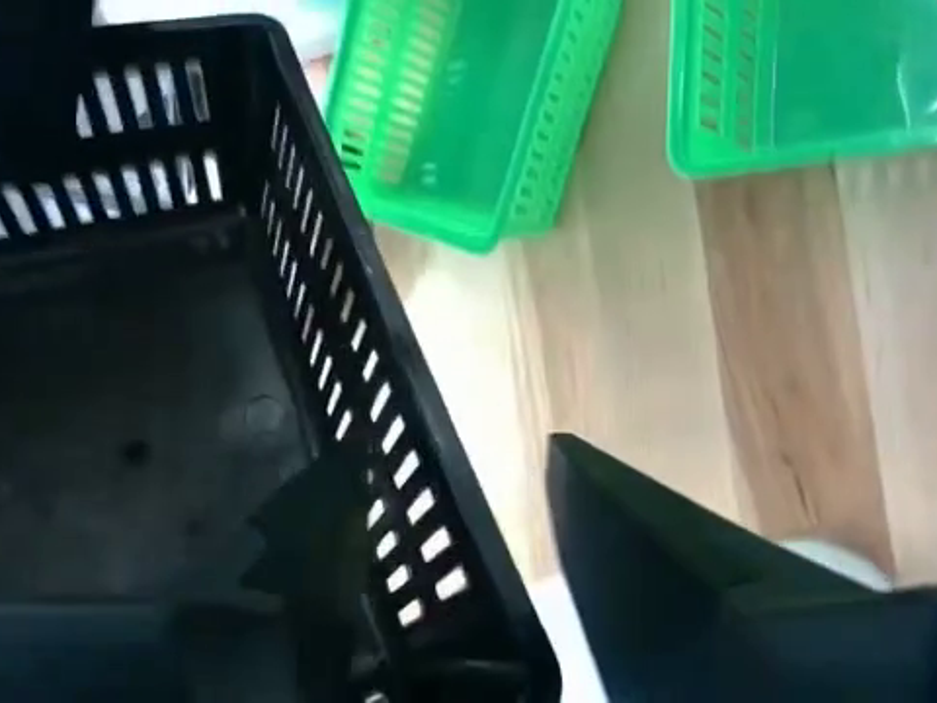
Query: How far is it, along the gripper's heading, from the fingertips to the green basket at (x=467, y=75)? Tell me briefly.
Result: Estimated 23.9 centimetres.
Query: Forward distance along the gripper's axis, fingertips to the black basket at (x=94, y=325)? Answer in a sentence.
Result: It's 5.6 centimetres.
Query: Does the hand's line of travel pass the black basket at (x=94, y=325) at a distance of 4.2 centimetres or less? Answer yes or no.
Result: no
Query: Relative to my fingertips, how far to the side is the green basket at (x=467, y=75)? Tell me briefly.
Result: 1.7 centimetres to the right.
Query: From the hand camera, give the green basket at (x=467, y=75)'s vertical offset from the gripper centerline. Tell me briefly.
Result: Roughly 7.9 centimetres up.
